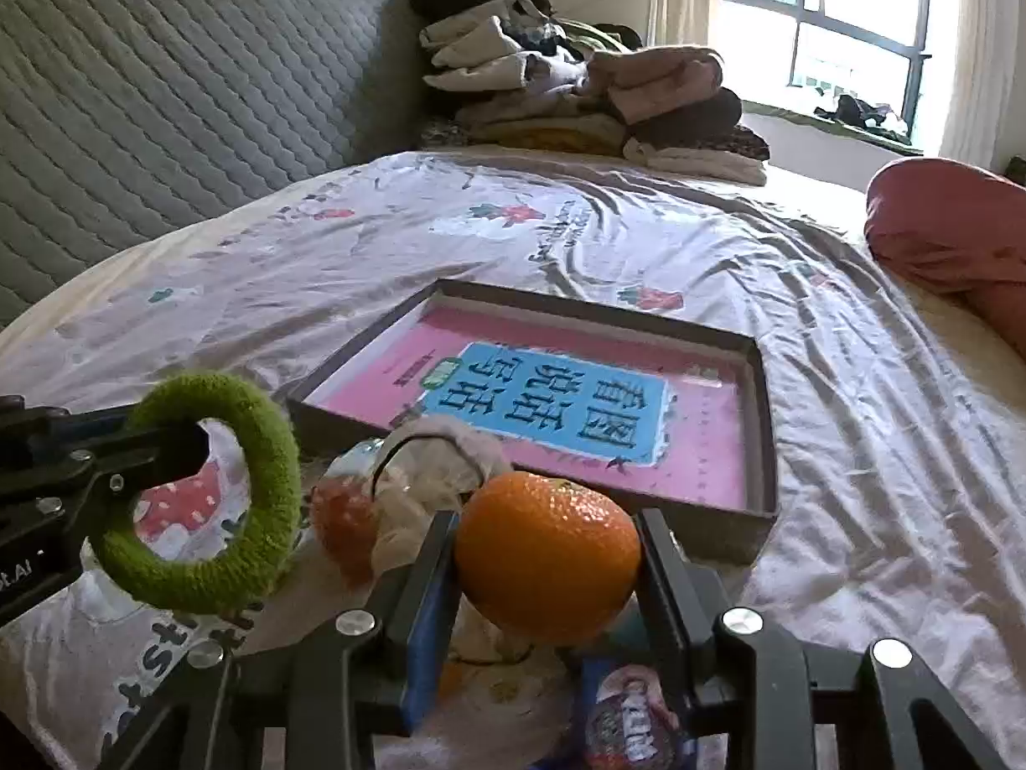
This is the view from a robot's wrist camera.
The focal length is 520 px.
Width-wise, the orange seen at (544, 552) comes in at 3.7 centimeters.
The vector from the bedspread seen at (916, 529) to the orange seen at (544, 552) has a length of 30.4 centimeters.
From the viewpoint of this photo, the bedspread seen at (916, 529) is 26.8 centimeters away.
